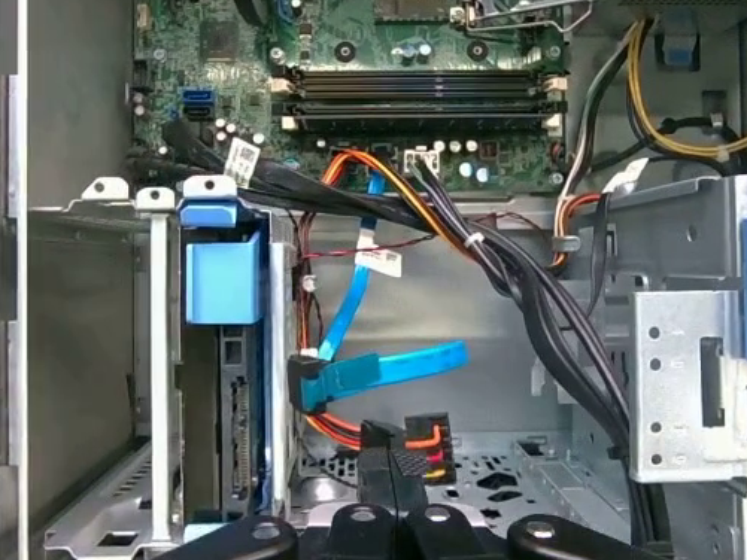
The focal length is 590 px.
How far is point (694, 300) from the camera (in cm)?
18.6
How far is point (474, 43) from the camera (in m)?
0.333
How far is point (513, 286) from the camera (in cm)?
26.6
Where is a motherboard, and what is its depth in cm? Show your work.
Position in the image: (389, 21)
Endpoints: (134, 39), (564, 39)
Apparent size = 564 − 134 = 430 px
Physical size ≈ 24.2 cm
Distance from the camera = focal length × physical size / apparent size = 590 × 24.2 / 430 = 33.2 cm
